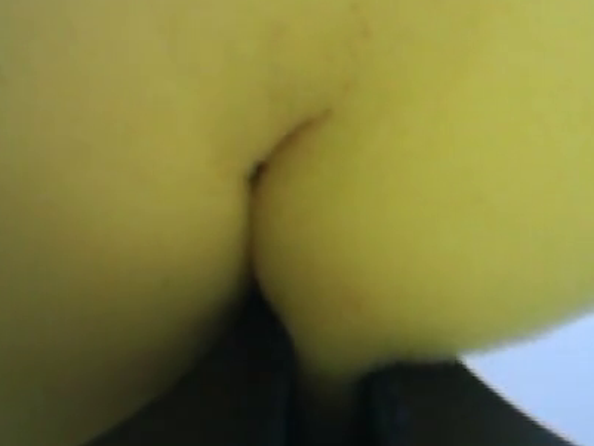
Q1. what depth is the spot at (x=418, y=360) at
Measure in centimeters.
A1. 9.7 cm.

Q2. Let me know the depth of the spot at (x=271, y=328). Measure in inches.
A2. 4.2 in.

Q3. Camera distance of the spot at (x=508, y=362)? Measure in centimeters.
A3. 16.1 cm.

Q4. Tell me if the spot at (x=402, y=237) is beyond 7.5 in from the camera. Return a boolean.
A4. False

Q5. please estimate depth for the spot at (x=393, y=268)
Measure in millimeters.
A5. 96 mm.

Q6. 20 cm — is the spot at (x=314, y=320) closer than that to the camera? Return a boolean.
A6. True

